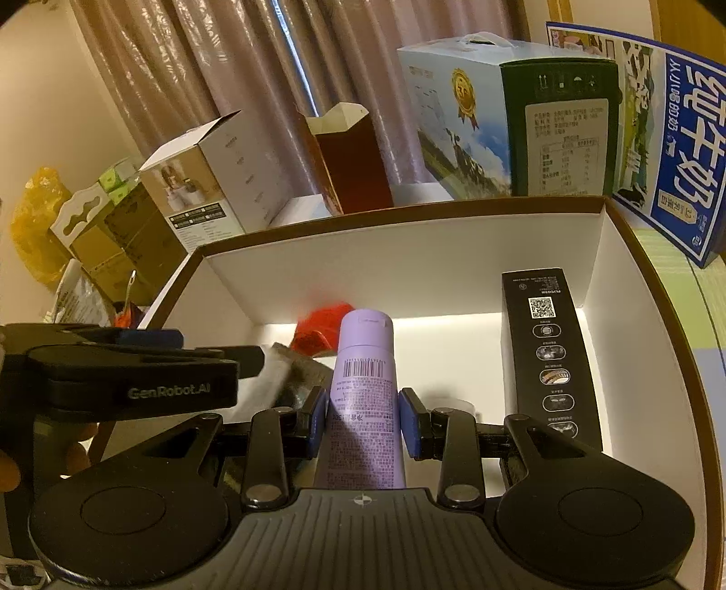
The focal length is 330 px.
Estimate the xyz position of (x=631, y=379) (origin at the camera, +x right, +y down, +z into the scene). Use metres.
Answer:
(0.168, 0.041, 0.159)

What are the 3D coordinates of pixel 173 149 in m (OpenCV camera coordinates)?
(-0.259, -0.225, 0.371)

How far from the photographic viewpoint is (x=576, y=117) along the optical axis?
0.644ft

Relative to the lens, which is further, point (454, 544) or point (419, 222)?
point (419, 222)

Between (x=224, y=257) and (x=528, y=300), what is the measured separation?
247 mm

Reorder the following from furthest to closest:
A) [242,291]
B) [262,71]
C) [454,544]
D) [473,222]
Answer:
[262,71] > [242,291] > [473,222] > [454,544]

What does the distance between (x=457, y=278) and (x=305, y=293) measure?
0.135 metres

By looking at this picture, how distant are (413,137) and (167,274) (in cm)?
103.5

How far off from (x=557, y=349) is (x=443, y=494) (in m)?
0.139

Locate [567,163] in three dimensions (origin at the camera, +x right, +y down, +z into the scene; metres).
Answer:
(0.172, -0.127, 0.227)

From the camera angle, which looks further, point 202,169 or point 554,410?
point 202,169

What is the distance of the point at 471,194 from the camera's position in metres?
0.342

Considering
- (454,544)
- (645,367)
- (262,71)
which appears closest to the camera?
(454,544)

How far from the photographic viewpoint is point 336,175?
351mm

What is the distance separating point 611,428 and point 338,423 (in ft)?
0.658

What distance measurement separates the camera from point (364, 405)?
0.412ft

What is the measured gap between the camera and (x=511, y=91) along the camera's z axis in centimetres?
18.3

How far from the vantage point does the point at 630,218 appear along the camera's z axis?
0.307 metres

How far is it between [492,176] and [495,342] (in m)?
0.146

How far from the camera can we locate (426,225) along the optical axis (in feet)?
0.747

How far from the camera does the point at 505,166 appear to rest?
23.5cm

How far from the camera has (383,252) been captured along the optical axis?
0.828ft

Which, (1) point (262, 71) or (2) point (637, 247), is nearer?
(2) point (637, 247)
